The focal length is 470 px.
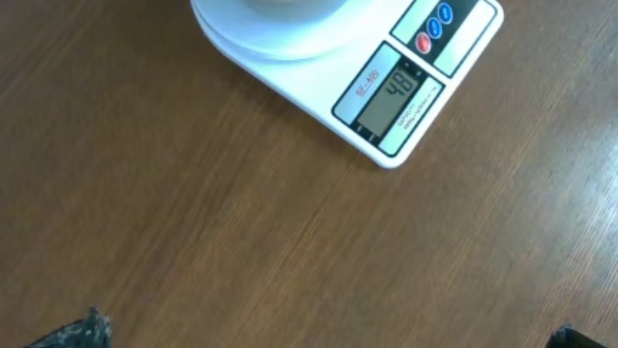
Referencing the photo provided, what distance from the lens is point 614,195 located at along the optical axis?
0.322m

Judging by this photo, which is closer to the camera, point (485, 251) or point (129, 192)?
point (485, 251)

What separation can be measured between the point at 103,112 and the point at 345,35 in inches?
7.48

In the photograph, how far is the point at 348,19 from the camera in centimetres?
32.2

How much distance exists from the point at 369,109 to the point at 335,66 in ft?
0.127

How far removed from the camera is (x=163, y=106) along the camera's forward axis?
0.357 metres

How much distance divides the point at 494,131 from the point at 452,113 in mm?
33

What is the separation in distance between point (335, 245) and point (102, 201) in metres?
0.172

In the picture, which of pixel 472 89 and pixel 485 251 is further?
pixel 472 89

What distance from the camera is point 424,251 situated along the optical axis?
1.056 ft

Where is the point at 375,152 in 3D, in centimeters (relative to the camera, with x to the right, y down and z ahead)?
(4.7, -1.5, 32.2)

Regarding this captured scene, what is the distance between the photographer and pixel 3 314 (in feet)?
1.085

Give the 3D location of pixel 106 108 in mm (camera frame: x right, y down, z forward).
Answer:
(-152, -49, 360)

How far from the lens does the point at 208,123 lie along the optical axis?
0.352 meters

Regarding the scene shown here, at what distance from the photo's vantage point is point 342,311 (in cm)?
31.7

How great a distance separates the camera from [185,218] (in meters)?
0.337

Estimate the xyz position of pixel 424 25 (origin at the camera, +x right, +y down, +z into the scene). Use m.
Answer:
(0.084, -0.108, 0.336)

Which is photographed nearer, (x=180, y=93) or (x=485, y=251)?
(x=485, y=251)

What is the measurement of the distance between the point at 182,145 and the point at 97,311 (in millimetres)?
130

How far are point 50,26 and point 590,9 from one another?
1.394 feet

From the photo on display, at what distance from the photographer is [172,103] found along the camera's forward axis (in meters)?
0.357
